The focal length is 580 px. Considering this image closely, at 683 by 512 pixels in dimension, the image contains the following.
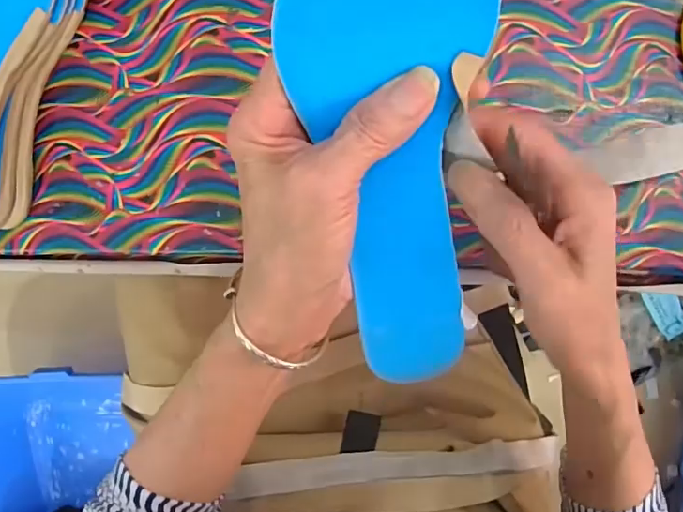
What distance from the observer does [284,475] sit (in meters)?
0.412

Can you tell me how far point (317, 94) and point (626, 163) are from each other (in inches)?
7.61

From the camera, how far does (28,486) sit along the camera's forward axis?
1008 millimetres

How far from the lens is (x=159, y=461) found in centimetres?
30.2

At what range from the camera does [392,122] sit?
220 millimetres

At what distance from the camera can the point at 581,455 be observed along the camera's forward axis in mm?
318

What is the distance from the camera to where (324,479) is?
1.327 ft

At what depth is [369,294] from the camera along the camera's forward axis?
26.4 cm

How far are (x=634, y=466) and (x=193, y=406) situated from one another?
25.8cm

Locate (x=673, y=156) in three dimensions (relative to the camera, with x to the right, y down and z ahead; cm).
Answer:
(20.2, -6.1, 30.2)

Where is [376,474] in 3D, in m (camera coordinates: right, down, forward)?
(0.030, 0.159, 0.403)

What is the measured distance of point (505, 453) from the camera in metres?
0.426

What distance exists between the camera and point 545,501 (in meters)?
0.447

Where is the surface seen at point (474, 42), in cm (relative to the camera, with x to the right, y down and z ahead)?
(5.3, -8.1, 20.7)

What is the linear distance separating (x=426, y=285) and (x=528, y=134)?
8.2 centimetres
